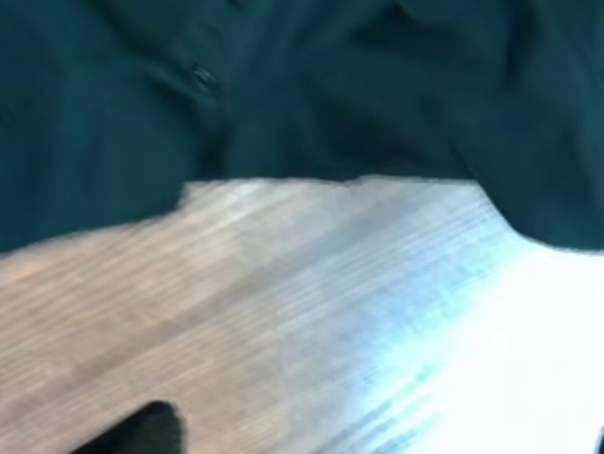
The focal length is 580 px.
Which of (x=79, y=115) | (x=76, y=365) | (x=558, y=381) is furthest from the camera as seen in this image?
(x=76, y=365)

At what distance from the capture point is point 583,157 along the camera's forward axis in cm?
25.3

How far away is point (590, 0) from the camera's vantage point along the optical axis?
235mm

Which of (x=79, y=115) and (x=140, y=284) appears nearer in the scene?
(x=79, y=115)

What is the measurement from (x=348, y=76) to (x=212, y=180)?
8.1cm

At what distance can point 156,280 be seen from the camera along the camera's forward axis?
12.08 inches

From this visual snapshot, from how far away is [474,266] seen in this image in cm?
28.7

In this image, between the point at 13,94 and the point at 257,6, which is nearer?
the point at 257,6

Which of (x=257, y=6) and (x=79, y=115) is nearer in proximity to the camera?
(x=257, y=6)

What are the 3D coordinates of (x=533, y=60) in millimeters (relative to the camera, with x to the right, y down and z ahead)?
(102, -74, 244)

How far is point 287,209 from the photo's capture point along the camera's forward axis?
0.946 ft

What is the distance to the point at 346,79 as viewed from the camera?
0.26 meters

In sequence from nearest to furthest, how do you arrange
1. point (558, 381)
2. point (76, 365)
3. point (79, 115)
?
point (79, 115)
point (558, 381)
point (76, 365)

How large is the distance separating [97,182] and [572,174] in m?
0.22

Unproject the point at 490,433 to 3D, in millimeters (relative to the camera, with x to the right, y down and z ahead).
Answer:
(105, 116, 314)

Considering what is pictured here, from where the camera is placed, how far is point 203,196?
0.954 ft

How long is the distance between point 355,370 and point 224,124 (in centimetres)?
14.3

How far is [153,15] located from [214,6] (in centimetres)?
2.6

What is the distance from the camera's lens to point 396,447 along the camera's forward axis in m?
0.32

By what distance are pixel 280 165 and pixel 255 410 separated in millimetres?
137

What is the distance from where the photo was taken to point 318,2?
0.25m

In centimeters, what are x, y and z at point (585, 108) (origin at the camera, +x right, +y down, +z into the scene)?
(12.8, -5.4, 24.7)

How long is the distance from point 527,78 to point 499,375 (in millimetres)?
158
